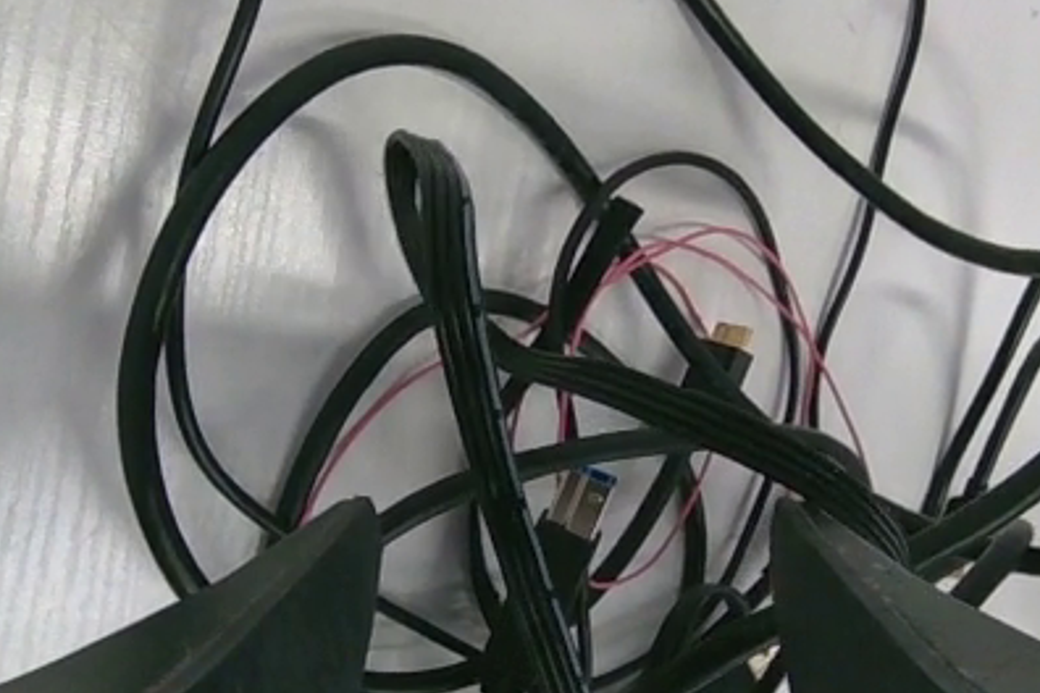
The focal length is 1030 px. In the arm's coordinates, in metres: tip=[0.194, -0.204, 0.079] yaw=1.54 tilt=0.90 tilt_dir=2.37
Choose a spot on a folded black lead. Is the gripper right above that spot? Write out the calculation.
Folded black lead: at (460, 311)
Going straight down, the gripper lands at: (322, 435)
Gap right in the picture ≈ -0.004 m
Gap up in the picture ≈ 0.031 m
Picture right, in the arm's axes = (cos(yaw), sin(yaw)) = (cos(1.54), sin(1.54)) = (0.031, 1.000)
Picture up, in the arm's axes = (-sin(yaw), cos(yaw)) = (-1.000, 0.031)
Move = gap right * picture right + gap up * picture up = -0.004 * (0.031, 1.000) + 0.031 * (-1.000, 0.031) = (-0.031, -0.003) m
New position = tip + move = (0.194, -0.204) + (-0.031, -0.003) = (0.163, -0.207) m
Distance to move = sqrt((-0.031)^2 + (-0.003)^2) = 0.031 m
Lined up (within 0.02 m)? 0.031 >= 0.02, so no
